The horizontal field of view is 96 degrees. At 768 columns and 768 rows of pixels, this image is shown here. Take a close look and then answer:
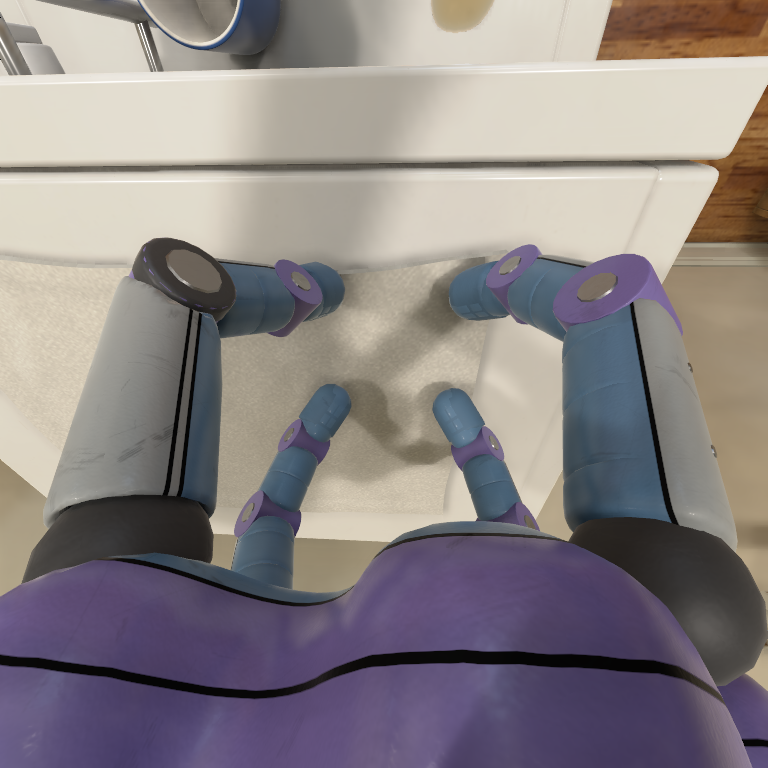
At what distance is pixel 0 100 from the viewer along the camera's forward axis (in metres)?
0.131

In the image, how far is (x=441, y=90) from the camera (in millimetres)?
122

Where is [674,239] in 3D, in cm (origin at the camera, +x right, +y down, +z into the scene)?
(12.5, -6.2, 14.8)

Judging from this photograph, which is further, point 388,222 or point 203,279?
point 388,222

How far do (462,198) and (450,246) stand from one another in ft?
0.065

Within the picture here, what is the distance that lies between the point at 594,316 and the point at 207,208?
15.7 centimetres

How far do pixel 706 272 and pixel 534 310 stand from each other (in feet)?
4.566

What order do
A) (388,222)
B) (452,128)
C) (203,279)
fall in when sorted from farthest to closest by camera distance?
(388,222)
(452,128)
(203,279)

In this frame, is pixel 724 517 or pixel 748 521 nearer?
pixel 724 517

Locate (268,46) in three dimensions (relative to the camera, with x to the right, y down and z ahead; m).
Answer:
(-0.105, -0.306, 0.313)

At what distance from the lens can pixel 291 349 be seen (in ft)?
0.629

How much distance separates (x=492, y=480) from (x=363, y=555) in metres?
0.335

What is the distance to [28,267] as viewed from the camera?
0.168m

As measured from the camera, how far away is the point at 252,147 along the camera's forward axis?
137mm

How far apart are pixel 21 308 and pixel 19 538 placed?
47.6 centimetres

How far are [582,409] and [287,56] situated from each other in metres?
0.415

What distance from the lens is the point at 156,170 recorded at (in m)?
0.148

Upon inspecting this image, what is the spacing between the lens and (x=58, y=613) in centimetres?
3.6

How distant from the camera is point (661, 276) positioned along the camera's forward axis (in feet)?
0.522

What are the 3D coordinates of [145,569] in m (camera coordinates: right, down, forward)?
(-0.030, 0.023, 0.043)

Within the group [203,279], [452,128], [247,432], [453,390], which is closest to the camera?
[203,279]

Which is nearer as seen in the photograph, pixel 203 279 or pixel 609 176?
pixel 203 279

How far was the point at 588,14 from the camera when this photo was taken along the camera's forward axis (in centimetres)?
29.0
